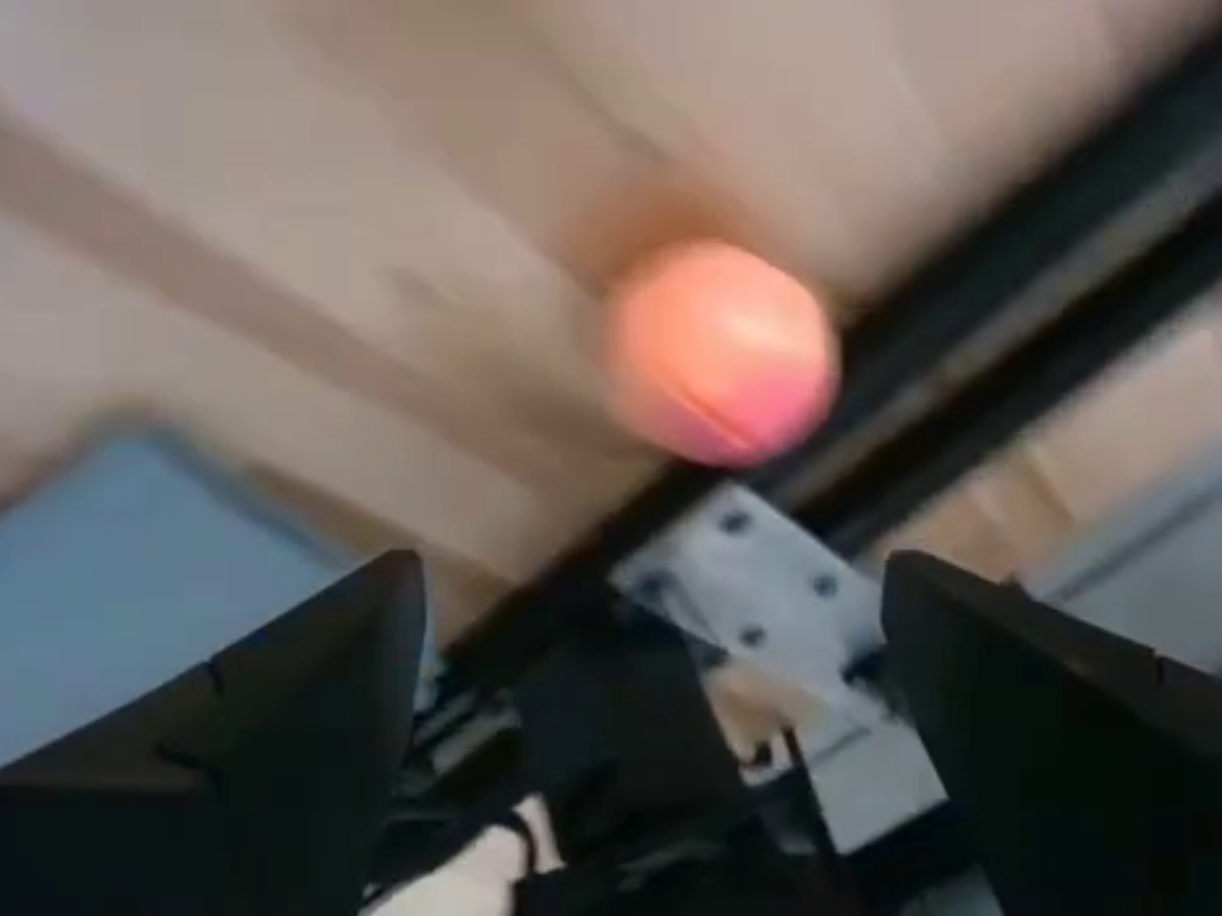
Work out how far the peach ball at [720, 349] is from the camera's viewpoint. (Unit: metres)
roughly 0.185 m

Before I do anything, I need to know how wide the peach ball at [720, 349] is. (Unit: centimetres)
roughly 5.7 cm

